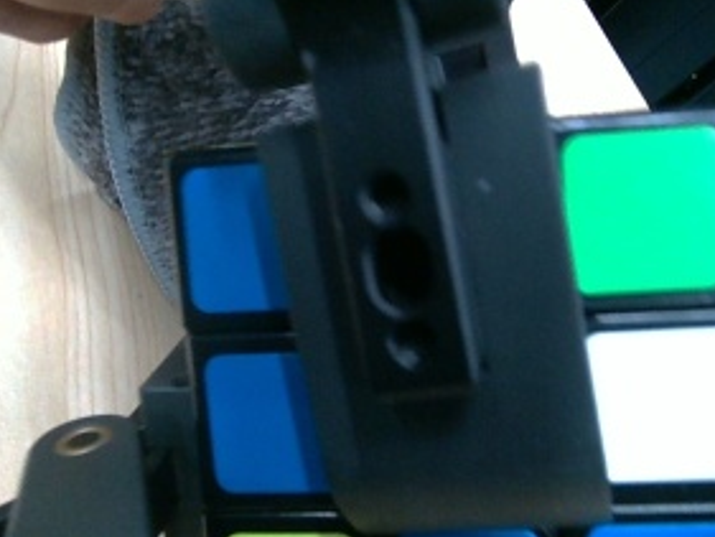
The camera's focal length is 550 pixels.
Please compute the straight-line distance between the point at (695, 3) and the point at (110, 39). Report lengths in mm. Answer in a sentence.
In the real scene, the point at (695, 3) and the point at (110, 39) are separated by 1495mm, point to point.
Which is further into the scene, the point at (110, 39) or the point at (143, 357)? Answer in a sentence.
When the point at (110, 39) and the point at (143, 357) are compared by camera distance, the farther is the point at (143, 357).
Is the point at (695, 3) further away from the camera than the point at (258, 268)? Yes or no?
yes
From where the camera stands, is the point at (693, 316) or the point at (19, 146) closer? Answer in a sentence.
Of the two, the point at (693, 316) and the point at (19, 146), the one nearest the camera is the point at (693, 316).
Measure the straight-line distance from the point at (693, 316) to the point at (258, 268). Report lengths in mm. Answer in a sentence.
Taking depth into account, the point at (693, 316) and the point at (258, 268) are 49mm apart.
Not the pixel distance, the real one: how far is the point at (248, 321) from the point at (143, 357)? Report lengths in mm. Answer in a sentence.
The distance of the point at (248, 321) from the point at (143, 357) is about 101mm.
